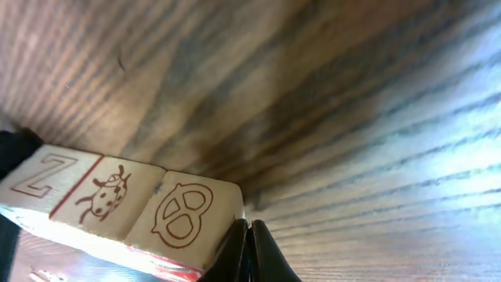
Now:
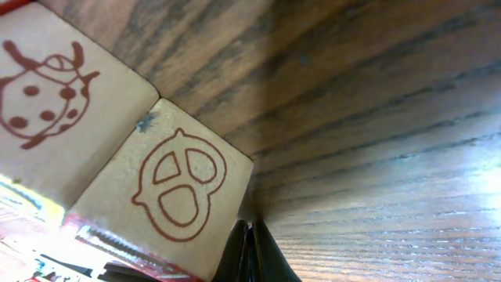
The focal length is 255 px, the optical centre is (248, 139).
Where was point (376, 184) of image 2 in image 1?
[305, 235]
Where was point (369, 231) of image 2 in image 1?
[314, 259]
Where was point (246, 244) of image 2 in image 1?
on the gripper
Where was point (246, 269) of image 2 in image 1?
on the gripper
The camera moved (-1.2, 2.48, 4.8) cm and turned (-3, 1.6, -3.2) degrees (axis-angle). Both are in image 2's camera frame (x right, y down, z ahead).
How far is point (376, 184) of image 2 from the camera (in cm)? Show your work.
Same point in image 1: (305, 235)
Lens distortion: small
Corrected for the turn = (305, 235) rotated by (3, -1.6, 3.2) degrees = (292, 222)
Shift in x = 292 - 376 = -84 px
Pixels from centre = 292 - 248 = 44 px
Depth = (focal length * move right - pixels from centre * move ahead) / shift = (255 * (-1.2) - 44 * 4.8) / (-84) = (-306 - 211.2) / (-84) = -517.2 / (-84) = 6.2 cm
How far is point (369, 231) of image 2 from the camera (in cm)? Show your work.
Same point in image 1: (314, 259)
Lens distortion: small
Corrected for the turn = (314, 259) rotated by (3, -1.6, 3.2) degrees = (299, 246)
Shift in x = 299 - 369 = -70 px
Pixels from centre = 299 - 248 = 51 px
Depth = (focal length * move right - pixels from centre * move ahead) / shift = (255 * (-1.2) - 51 * 4.8) / (-70) = (-306 - 244.8) / (-70) = -550.8 / (-70) = 7.9 cm
